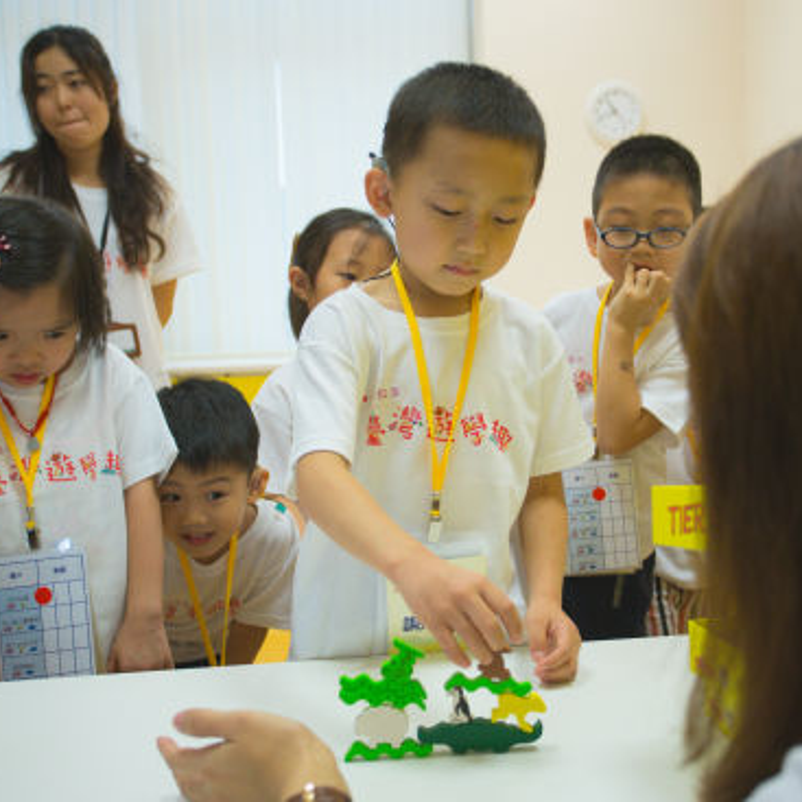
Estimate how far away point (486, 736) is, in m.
0.867
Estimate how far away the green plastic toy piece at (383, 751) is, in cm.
86.2
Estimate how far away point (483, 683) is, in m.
0.891
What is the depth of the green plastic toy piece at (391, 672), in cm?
88.1
